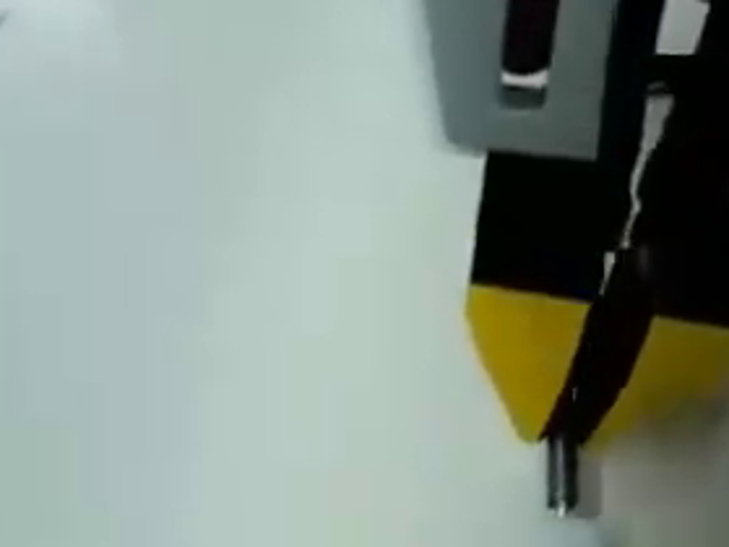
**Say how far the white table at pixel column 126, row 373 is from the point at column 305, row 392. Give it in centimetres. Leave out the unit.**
6.5

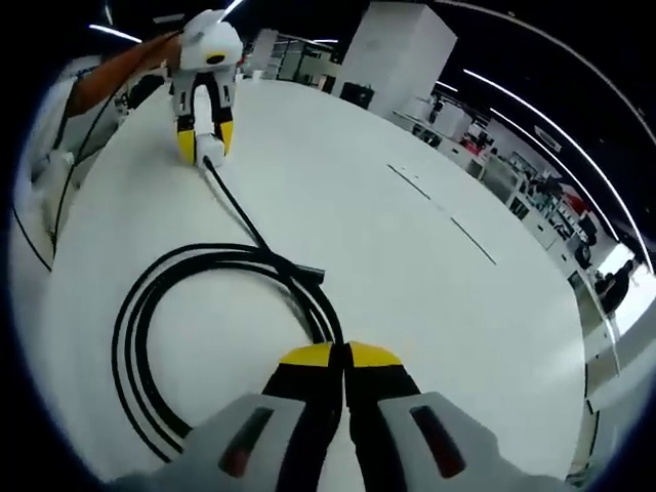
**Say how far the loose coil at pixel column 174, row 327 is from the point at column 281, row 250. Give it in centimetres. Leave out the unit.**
11.0

